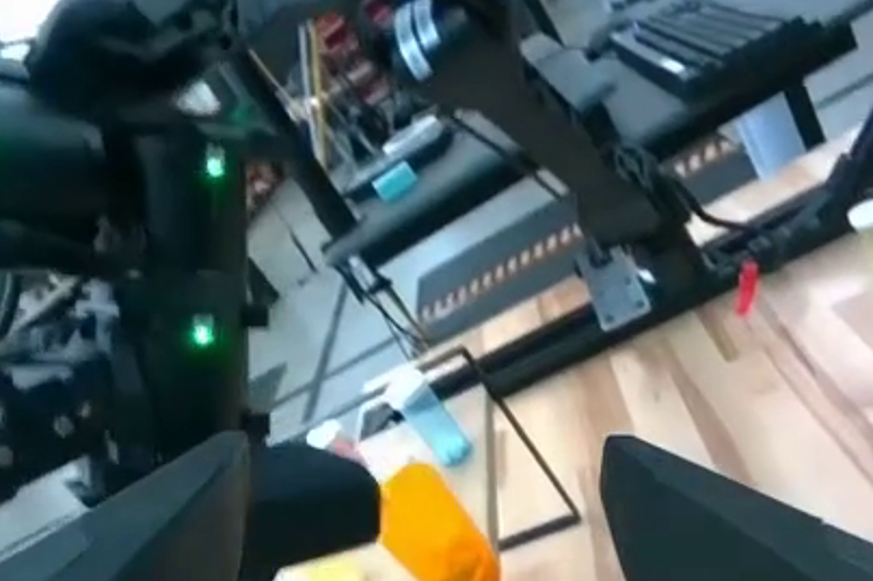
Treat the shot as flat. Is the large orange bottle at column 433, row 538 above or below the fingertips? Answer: below
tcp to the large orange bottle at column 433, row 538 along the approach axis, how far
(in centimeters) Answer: 18.6 centimeters
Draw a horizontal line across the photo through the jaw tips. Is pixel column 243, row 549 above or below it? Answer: below
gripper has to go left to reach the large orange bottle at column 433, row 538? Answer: nope
